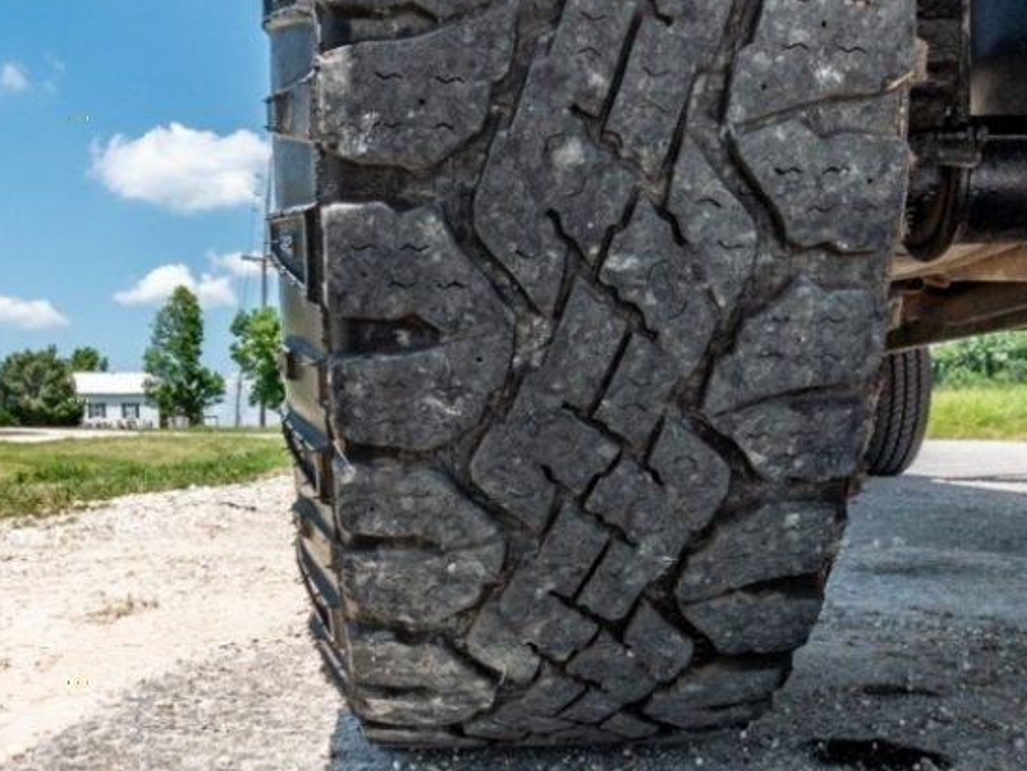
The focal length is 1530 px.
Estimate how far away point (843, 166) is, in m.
0.720
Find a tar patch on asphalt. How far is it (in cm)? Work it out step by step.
Position in the image: (875, 755)
Endpoints: (807, 749), (950, 764)
Size in the image = √((950 - 807)² + (764 - 749)²) = 144 px
Real size ≈ 8.7 cm
Depth = focal length × real size / size in the image = 1530 × 8.7 / 144 = 92.4 cm
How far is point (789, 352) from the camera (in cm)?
74.2
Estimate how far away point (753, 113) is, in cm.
71.0
